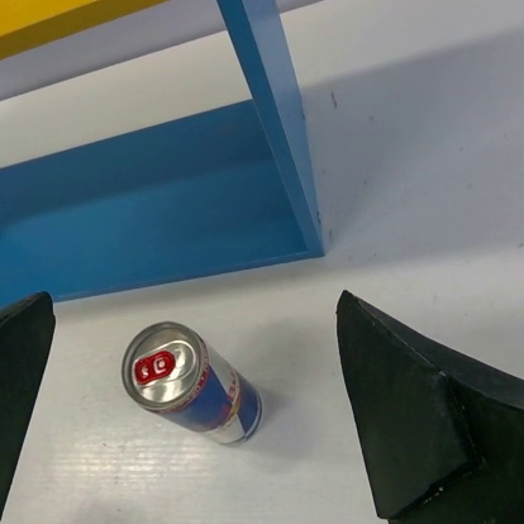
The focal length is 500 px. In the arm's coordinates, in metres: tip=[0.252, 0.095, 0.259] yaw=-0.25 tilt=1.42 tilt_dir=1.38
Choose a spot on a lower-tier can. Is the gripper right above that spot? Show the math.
Lower-tier can: at (176, 377)
Going straight down, the gripper lands at: (330, 441)
Offset right in the image: about -0.062 m
Offset up in the image: about 0.017 m
Image right, in the arm's axes = (cos(yaw), sin(yaw)) = (cos(-0.25), sin(-0.25)) = (0.969, -0.247)
Image up, in the arm's axes = (-sin(yaw), cos(yaw)) = (0.247, 0.969)
Move = offset right * image right + offset up * image up = -0.062 * (0.969, -0.247) + 0.017 * (0.247, 0.969) = (-0.056, 0.032) m
New position = tip + move = (0.252, 0.095) + (-0.056, 0.032) = (0.196, 0.127) m
Length of the move = sqrt((-0.056)^2 + 0.032^2) = 0.064 m
Lined up (within 0.02 m)? 0.064 >= 0.02, so no
